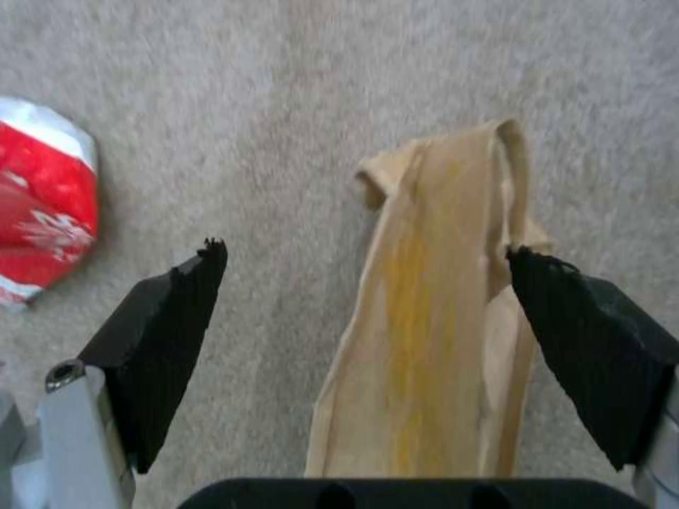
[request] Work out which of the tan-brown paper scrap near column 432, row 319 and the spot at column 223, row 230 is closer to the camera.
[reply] tan-brown paper scrap near column 432, row 319
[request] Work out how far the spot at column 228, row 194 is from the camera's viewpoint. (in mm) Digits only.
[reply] 179
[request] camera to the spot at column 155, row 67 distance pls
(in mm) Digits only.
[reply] 196
